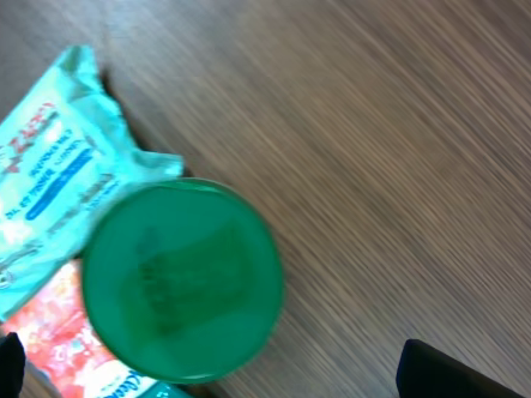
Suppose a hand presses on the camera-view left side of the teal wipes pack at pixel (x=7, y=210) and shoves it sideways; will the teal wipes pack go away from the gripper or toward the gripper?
Toward the gripper.

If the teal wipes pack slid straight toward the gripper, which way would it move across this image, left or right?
Right.

